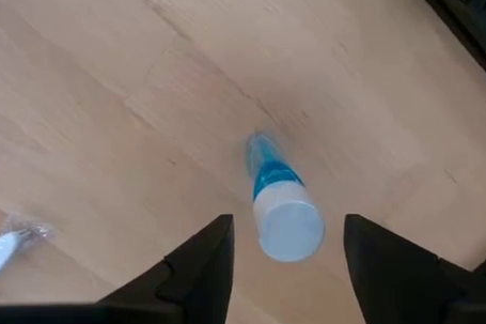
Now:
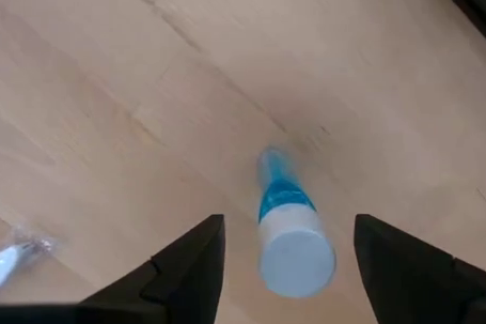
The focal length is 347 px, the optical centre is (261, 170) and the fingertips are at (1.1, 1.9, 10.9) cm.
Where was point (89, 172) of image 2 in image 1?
[82, 159]
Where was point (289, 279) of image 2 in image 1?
[283, 244]
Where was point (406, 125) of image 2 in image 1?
[382, 112]
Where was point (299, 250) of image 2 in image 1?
[292, 219]
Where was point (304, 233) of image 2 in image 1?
[295, 204]
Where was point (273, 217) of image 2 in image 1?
[267, 193]
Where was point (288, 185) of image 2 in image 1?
[278, 165]
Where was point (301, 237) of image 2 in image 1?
[293, 208]
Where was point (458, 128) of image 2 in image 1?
[428, 115]
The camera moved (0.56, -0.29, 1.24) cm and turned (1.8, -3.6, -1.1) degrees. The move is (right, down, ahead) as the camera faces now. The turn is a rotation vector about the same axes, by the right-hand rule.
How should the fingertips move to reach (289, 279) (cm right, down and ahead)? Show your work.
Match in image 1: (283, 244)
Lens distortion: small
Corrected for the turn = (283, 244) rotated by (-1.8, 3.6, 1.1) degrees = (304, 257)
Parallax in y = 257 - 279 = -22 px
Pixels from centre = 257 - 170 = 87 px
Depth = (focal length * move down - pixels from centre * move ahead) / parallax = (347 * (-0.29) - 87 * 1.24) / (-22) = (-100.63 - 107.88) / (-22) = -208.51 / (-22) = 9.5 cm
Right of the camera = (x - centre x) * depth / focal length = (289 - 261) * 9.5 / 347 = 0.8 cm
Down from the camera = (y - centre y) * depth / focal length = (279 - 170) * 9.5 / 347 = 3.0 cm
From the fingertips = (right, down, depth) - fingertips = (0.8, 3.0, 9.5) - (1.1, 1.9, 10.9) = (-0.3, 1.1, -1.4) cm
Would closing now pinch that exact spot? yes
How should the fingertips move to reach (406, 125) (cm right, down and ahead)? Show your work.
Match in image 1: (382, 112)
Lens distortion: small
Corrected for the turn = (382, 112) rotated by (-1.8, 3.6, 1.1) degrees = (407, 124)
Parallax in x = 407 - 406 = 1 px, too small to triangulate
Depth by eye ≈ 17.4 cm
Right of the camera = (x - centre x) * depth / focal length = (406 - 261) * 17.4 / 347 = 7.3 cm
Down from the camera = (y - centre y) * depth / focal length = (125 - 170) * 17.4 / 347 = -2.3 cm
From the fingertips = (right, down, depth) - fingertips = (7.3, -2.3, 17.4) - (1.1, 1.9, 10.9) = (6.2, -4.2, 6.5) cm
Would closing now pinch that exact spot? no
